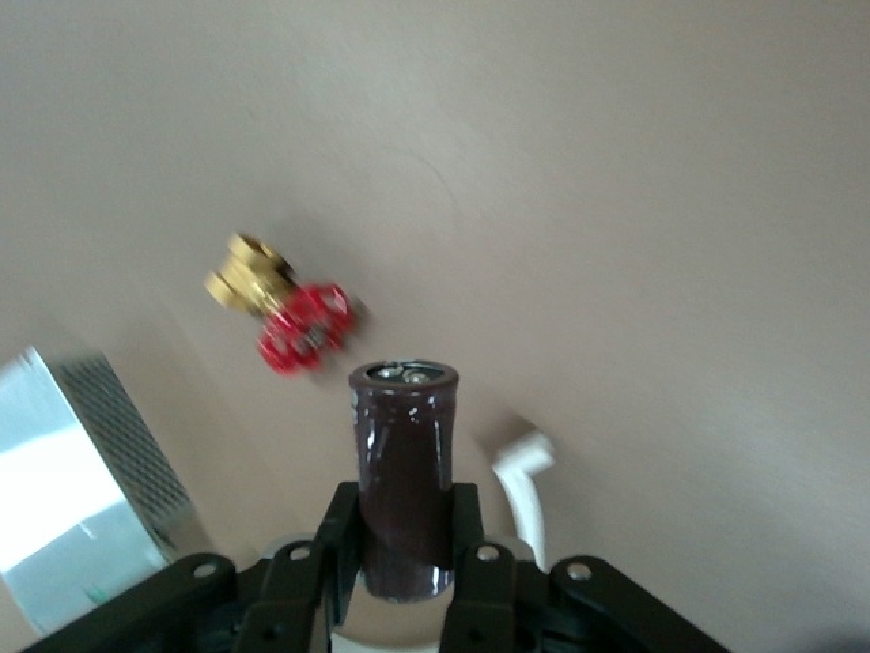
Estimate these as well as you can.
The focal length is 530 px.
With columns numbered from the left edge, is the column shift that would bring the grey metal box at (82, 476) to the centre positive or negative?
Answer:
Positive
Which vertical edge of the picture, left or right, is nearest to the red valve at (301, 327)?
Answer:
Left
With y measured upward from the image's bottom edge, is the y of the red valve at (301, 327) greater than the y of the electrolytic capacitor at (404, 476)?
Answer:
Yes
